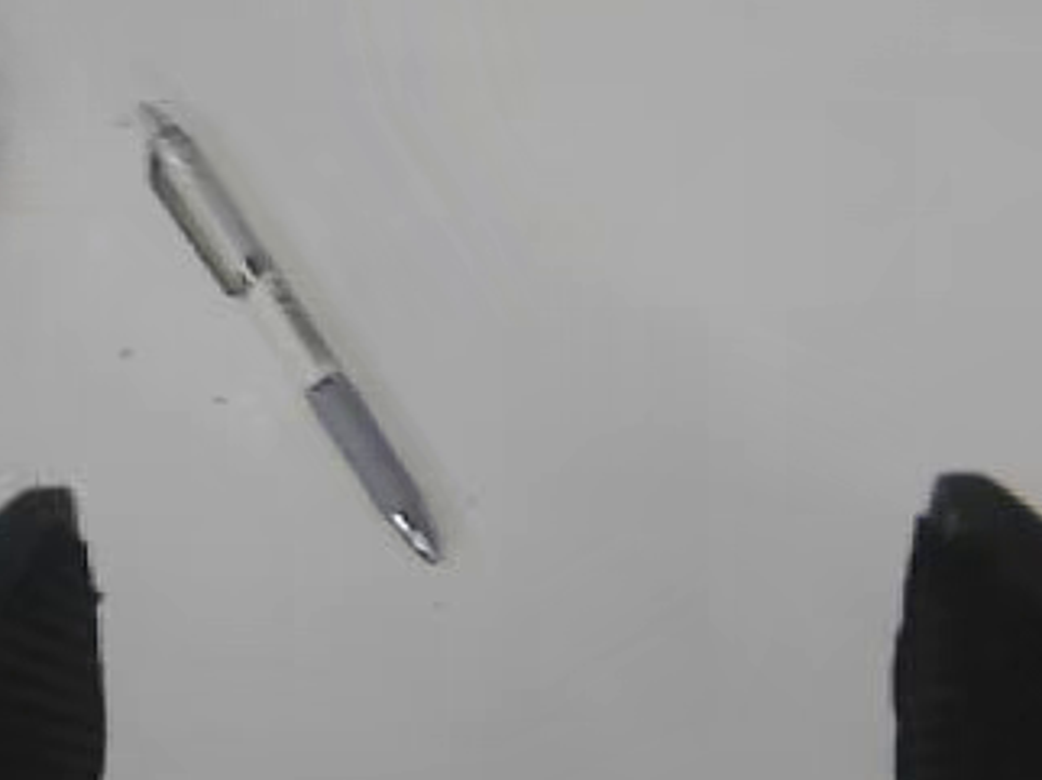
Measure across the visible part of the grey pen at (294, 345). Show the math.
Physical size ≈ 15.0 cm
Opposite edges: (139, 113), (435, 557)
Size in the image = √((435 - 139)² + (557 - 113)²) = 534 px
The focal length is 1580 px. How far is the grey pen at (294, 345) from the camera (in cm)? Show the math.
Depth = focal length · physical size / size in the image = 1580 · 15.0 / 534 = 44.4 cm
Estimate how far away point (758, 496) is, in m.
0.421
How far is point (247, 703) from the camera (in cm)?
42.1
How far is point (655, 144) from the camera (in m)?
0.442
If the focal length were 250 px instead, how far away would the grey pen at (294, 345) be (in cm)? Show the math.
Depth = focal length · physical size / size in the image = 250 · 15.0 / 534 = 7.0 cm
